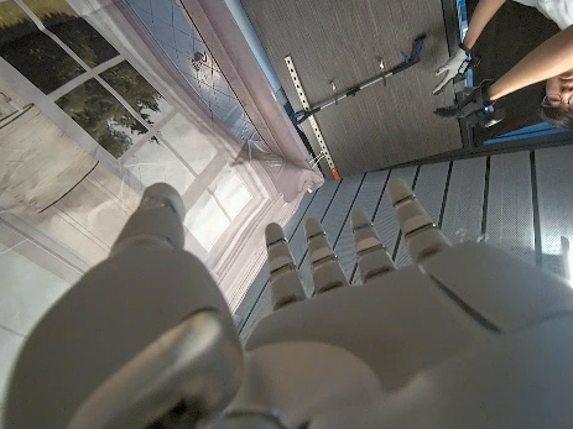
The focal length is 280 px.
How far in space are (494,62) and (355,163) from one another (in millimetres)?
920

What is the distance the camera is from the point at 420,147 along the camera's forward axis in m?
1.77

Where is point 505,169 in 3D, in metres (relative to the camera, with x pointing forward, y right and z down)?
(1.494, 1.230, -0.228)

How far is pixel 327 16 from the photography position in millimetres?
1472

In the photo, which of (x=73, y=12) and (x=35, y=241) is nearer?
(x=35, y=241)

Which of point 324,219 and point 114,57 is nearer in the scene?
point 114,57

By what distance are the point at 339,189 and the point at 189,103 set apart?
164.9 centimetres

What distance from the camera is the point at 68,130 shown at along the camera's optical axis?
46.1 centimetres

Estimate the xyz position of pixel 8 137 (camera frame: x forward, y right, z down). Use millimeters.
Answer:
(412, -395, -100)

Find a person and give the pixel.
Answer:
(563,53)

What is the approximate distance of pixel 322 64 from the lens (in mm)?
1636

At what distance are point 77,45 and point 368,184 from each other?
5.953 ft

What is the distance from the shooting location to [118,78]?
530 millimetres

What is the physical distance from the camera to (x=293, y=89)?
1.80 m

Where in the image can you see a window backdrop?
(20,140)

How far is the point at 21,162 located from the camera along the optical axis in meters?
0.42

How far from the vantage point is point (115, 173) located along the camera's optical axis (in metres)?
0.49

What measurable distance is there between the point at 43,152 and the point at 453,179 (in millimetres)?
1836

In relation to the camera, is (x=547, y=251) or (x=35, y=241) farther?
(x=547, y=251)
